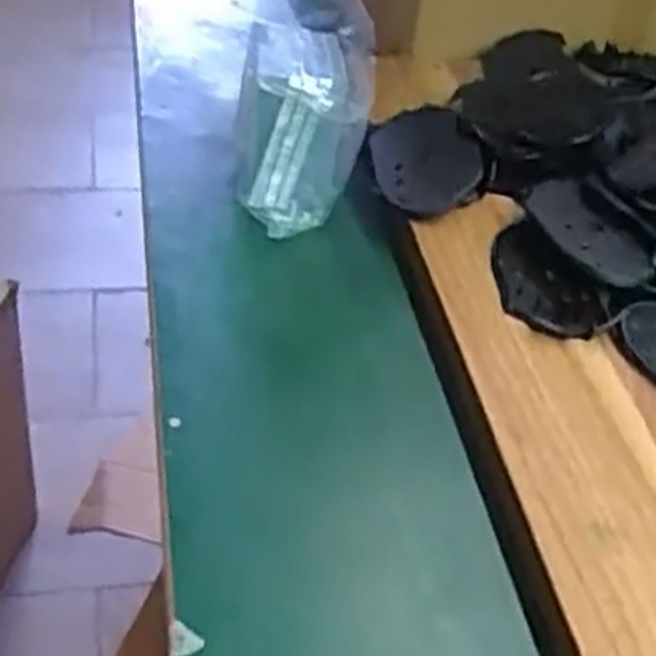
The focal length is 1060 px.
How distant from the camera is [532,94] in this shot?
796 millimetres

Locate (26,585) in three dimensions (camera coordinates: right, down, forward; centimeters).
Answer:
(-38.1, 32.5, 136.7)

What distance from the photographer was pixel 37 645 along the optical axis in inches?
53.08

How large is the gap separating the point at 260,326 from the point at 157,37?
366 millimetres

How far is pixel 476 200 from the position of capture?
73.7 centimetres

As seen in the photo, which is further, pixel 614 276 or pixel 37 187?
pixel 37 187

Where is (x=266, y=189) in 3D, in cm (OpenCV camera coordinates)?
(-4.4, -9.9, 75.0)

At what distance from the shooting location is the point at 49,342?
1.748 m

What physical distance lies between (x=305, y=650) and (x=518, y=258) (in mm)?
286

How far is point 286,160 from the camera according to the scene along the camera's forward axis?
0.728 metres

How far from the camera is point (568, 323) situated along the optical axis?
0.657 m

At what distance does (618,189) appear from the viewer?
697mm

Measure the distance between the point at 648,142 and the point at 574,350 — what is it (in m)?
0.185

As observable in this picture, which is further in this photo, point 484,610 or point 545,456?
point 545,456

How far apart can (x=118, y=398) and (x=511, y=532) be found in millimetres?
1101

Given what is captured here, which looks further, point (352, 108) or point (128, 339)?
point (128, 339)

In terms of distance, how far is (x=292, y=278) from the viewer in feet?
2.365

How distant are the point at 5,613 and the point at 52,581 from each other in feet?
0.229

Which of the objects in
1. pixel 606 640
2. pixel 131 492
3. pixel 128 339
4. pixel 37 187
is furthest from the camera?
pixel 37 187

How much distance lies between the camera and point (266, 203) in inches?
29.82

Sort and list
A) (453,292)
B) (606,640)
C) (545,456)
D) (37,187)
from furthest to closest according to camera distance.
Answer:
(37,187), (453,292), (545,456), (606,640)

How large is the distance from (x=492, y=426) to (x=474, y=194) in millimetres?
204

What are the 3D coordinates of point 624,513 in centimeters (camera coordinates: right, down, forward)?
(15.1, 9.4, 54.8)
